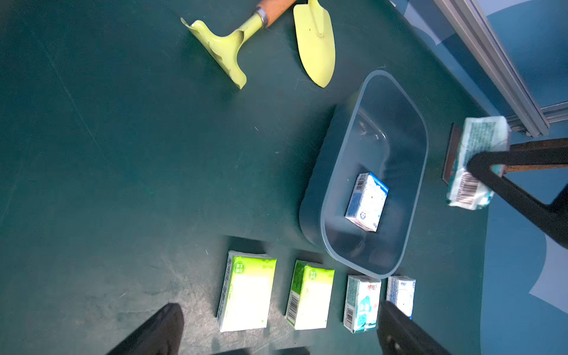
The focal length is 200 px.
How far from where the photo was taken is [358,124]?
0.32 metres

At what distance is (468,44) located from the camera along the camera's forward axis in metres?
0.38

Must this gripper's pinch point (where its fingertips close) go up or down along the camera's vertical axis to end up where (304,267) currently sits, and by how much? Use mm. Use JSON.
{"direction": "down", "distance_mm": 43}

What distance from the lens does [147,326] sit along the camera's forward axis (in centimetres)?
7.7

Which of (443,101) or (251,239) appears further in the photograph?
(443,101)

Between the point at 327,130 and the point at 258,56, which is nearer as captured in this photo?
the point at 258,56

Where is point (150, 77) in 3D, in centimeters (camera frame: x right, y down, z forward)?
(-12.4, -9.9, 19.0)

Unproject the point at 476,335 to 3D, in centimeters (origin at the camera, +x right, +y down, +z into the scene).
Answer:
(54.2, 37.8, 54.6)

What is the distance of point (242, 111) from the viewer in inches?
9.13

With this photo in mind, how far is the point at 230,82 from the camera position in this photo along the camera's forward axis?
8.87 inches

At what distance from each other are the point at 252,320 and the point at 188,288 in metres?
0.07

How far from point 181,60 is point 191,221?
6.07 inches

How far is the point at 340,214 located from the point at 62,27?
0.34 m

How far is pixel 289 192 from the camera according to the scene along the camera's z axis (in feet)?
0.86

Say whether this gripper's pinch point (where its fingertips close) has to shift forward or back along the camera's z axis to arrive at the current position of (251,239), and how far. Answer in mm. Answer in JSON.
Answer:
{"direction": "forward", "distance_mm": 142}

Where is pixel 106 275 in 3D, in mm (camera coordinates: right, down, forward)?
(-154, 71, 174)

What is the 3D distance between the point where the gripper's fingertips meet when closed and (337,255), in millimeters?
139

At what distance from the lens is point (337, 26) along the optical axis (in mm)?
303

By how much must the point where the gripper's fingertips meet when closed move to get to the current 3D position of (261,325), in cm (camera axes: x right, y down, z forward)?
(-2.1, 8.9, 12.0)

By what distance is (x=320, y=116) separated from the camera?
287 mm

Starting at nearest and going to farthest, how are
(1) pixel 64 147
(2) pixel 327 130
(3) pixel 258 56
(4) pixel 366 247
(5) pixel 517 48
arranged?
1. (1) pixel 64 147
2. (3) pixel 258 56
3. (2) pixel 327 130
4. (4) pixel 366 247
5. (5) pixel 517 48

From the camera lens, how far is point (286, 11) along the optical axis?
10.23 inches

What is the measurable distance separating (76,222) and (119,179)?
0.04 metres

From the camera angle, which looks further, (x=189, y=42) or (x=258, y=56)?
(x=258, y=56)

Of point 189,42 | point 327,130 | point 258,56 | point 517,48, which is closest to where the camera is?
point 189,42

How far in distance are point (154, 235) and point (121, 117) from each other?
10.6 centimetres

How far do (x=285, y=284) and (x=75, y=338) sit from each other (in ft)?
0.66
